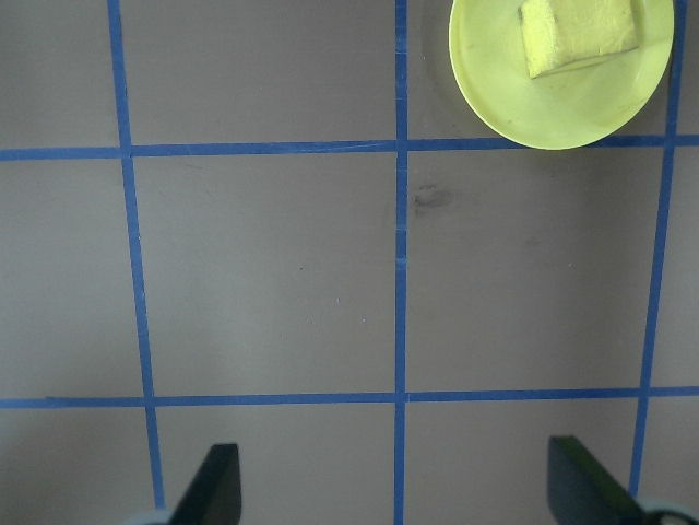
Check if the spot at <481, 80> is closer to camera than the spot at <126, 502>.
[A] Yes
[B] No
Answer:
A
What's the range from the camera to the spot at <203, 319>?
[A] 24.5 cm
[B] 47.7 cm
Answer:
B
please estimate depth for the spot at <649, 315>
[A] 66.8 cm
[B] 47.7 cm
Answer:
B
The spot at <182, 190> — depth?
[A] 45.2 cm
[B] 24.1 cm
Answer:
A
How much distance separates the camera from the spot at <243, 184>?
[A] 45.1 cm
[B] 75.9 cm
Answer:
A
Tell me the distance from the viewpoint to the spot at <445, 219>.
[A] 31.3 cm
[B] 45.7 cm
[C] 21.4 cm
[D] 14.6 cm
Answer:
B
